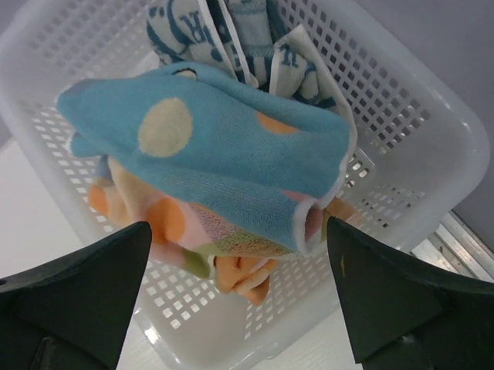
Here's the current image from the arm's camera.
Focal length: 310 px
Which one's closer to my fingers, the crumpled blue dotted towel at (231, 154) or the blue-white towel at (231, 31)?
crumpled blue dotted towel
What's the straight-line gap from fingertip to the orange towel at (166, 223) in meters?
0.099
